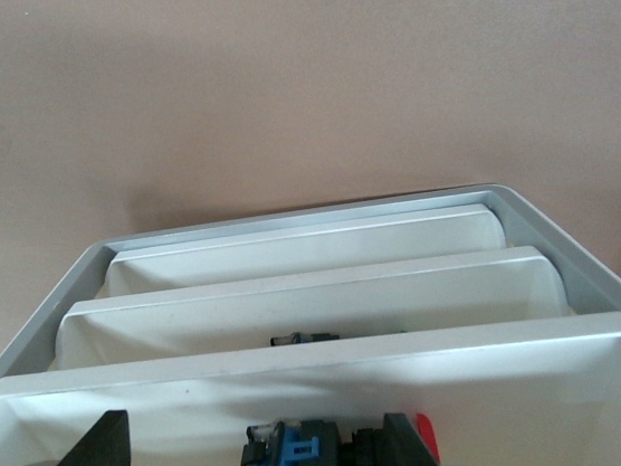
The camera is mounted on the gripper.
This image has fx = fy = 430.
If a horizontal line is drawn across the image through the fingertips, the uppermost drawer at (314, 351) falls above it.
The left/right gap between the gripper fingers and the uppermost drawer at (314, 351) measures 2 cm to the right.
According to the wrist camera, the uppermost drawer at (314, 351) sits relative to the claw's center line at 3 cm up.
